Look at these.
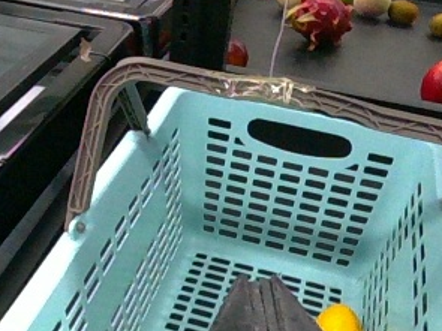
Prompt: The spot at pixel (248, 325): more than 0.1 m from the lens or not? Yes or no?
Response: no

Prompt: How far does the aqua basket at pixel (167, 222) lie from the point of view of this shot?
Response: It's roughly 0.626 m from the lens.

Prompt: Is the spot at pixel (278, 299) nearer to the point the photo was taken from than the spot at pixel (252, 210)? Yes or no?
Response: yes

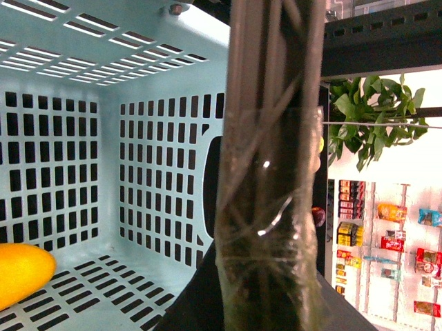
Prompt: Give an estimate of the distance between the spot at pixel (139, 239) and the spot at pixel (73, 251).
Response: It comes to 0.079 m.

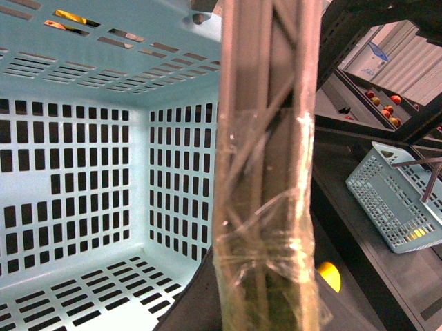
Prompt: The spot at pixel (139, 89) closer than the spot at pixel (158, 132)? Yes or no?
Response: yes

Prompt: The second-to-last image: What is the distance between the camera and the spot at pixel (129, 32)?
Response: The camera is 0.178 m from the spot at pixel (129, 32).

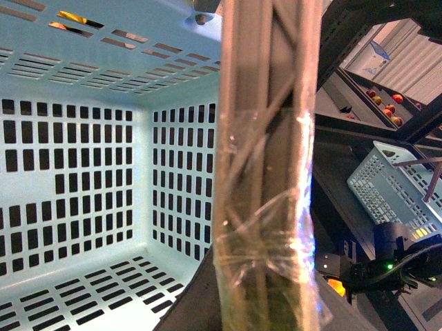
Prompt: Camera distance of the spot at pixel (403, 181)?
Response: I'd estimate 0.902 m.

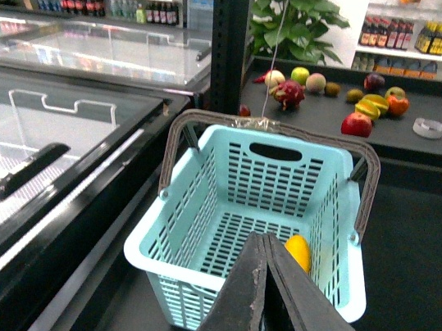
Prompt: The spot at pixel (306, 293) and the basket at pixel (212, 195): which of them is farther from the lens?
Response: That's the basket at pixel (212, 195).

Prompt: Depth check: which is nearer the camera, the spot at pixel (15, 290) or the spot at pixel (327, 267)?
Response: The closer one is the spot at pixel (15, 290).

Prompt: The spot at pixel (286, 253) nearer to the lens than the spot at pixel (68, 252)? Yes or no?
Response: yes

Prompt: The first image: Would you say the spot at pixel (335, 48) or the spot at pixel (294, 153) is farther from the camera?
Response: That's the spot at pixel (335, 48).

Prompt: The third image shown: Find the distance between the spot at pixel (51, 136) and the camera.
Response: It's roughly 0.282 m from the lens.

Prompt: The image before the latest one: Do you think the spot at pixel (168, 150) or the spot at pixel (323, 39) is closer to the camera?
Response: The spot at pixel (168, 150) is nearer the lens.

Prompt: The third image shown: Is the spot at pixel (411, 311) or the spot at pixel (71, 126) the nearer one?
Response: It's the spot at pixel (71, 126).

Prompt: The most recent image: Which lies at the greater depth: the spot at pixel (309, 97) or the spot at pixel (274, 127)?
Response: My answer is the spot at pixel (309, 97).

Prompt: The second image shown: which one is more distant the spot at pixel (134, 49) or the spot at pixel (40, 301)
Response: Looks like the spot at pixel (40, 301).

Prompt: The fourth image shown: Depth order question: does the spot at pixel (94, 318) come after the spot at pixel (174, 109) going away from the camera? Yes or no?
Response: no

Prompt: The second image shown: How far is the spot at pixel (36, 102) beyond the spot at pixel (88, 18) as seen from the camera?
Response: The spot at pixel (36, 102) sits 0.096 m further back.

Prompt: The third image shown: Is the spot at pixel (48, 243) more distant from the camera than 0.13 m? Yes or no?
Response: yes

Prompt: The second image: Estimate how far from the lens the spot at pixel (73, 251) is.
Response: About 0.334 m from the camera.

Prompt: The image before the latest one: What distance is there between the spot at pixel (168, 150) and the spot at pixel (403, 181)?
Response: I get 0.872 m.

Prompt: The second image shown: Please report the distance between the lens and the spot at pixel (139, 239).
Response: It's roughly 0.352 m from the lens.

